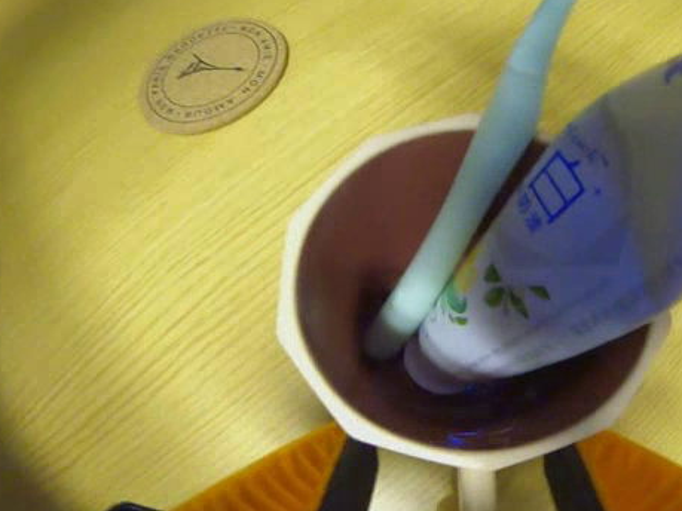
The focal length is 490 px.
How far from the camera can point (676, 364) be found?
148 mm

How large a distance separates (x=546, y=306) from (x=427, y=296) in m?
0.042

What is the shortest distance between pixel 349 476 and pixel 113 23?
37.9cm

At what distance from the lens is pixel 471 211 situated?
9.8cm

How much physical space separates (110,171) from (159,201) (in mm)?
47

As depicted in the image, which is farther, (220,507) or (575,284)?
(220,507)

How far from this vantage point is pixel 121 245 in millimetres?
219

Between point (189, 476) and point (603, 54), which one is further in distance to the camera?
point (603, 54)

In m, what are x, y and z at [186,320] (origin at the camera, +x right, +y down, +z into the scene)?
(-0.068, 0.032, 0.198)

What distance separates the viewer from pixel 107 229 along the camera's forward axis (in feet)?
0.737

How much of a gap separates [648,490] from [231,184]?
0.207 meters

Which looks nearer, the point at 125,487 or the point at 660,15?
the point at 125,487

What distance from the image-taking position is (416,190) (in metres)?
0.106

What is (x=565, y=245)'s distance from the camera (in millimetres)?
70

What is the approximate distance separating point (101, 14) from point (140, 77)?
14.1 cm

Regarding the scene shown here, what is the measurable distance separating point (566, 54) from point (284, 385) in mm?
229

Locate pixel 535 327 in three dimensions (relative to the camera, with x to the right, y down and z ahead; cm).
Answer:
(3.6, 1.6, 8.3)

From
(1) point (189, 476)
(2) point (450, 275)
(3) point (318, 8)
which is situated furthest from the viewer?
(3) point (318, 8)

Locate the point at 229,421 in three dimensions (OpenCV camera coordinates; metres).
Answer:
(-0.047, 0.075, 0.178)

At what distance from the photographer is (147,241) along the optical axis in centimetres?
21.7

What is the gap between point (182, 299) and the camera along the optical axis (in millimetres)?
202

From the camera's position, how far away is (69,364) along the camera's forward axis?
0.661 feet

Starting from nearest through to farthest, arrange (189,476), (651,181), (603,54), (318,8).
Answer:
(651,181), (189,476), (603,54), (318,8)
